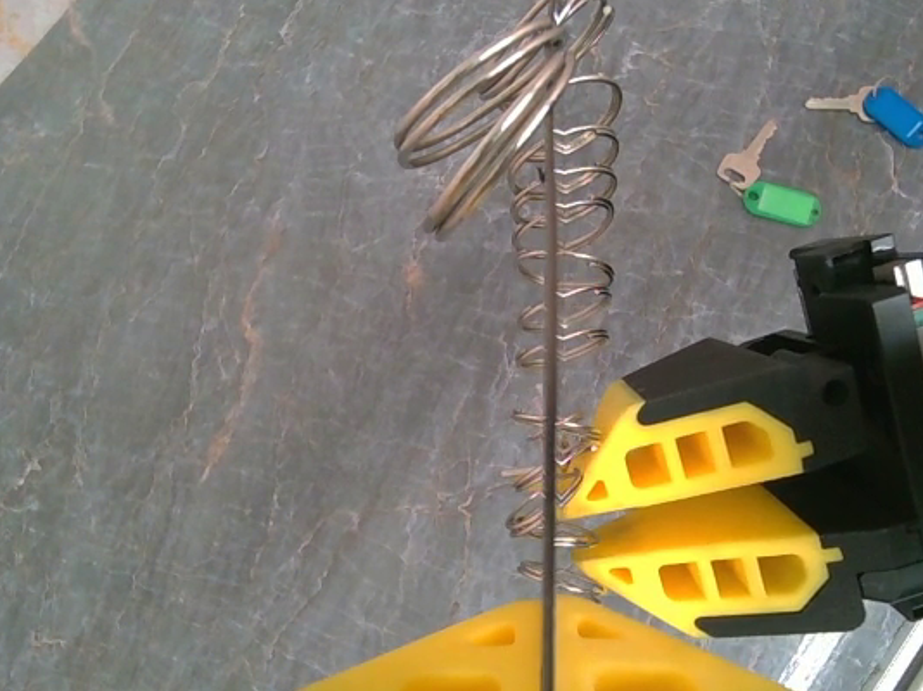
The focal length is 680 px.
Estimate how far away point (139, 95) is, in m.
0.481
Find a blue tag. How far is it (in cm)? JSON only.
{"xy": [885, 104], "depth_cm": 42.9}
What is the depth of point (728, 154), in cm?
43.8
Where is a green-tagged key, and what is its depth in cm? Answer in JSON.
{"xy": [787, 204], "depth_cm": 42.4}
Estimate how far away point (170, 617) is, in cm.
41.3
